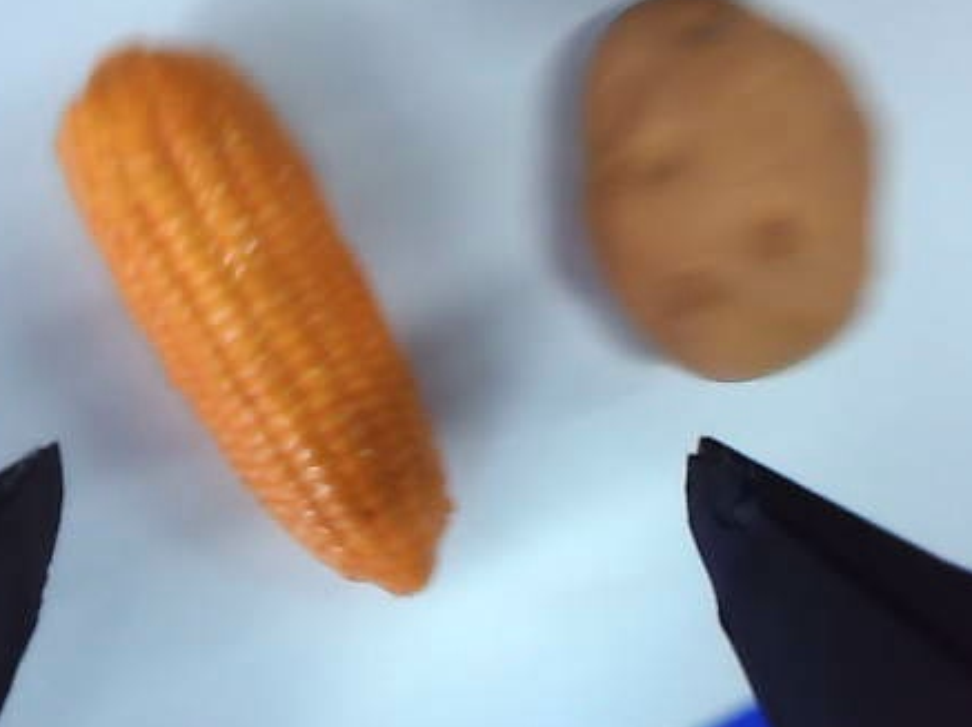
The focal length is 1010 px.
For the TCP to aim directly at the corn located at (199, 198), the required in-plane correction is 1.4 inches left and 0.5 inches up.
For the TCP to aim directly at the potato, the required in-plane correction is 3.0 inches right and 0.9 inches up.
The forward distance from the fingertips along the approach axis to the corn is 3.4 inches.
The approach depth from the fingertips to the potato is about 4.0 inches.
